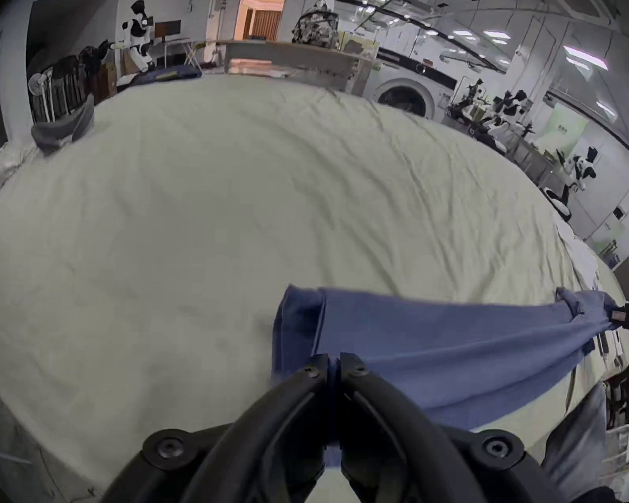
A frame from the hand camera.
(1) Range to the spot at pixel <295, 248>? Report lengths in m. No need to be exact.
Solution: 0.23 m
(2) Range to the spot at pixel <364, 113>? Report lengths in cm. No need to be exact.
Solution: 60 cm
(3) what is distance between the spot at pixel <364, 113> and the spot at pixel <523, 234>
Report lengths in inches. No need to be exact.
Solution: 22 in
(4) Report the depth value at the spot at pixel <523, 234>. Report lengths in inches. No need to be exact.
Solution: 15 in
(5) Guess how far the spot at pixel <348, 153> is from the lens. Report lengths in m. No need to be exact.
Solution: 0.39 m
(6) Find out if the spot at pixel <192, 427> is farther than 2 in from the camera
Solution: yes
